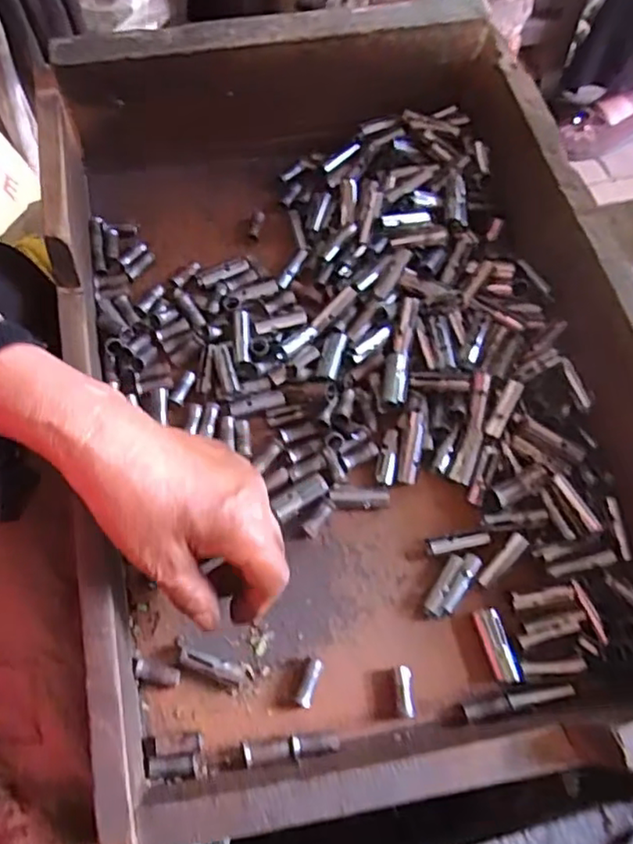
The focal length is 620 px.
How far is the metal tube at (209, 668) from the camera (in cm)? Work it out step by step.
Edge pixels: (177, 658), (251, 679)
Real span ≈ 4.3 cm
Span in the image = √((251 - 177)² + (679 - 658)²) = 77 px
Depth = focal length · real span / span in the image = 620 · 4.3 / 77 = 34.6 cm
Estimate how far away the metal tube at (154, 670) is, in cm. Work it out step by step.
Edge pixels: (133, 669), (180, 678)
Real span ≈ 2.7 cm
Span in the image = √((180 - 133)² + (678 - 669)²) = 48 px
Depth = focal length · real span / span in the image = 620 · 2.7 / 48 = 34.9 cm
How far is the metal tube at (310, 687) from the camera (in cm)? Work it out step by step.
Edge pixels: (317, 657), (300, 708)
Real span ≈ 3.0 cm
Span in the image = √((317 - 300)² + (708 - 657)²) = 54 px
Depth = focal length · real span / span in the image = 620 · 3.0 / 54 = 34.4 cm
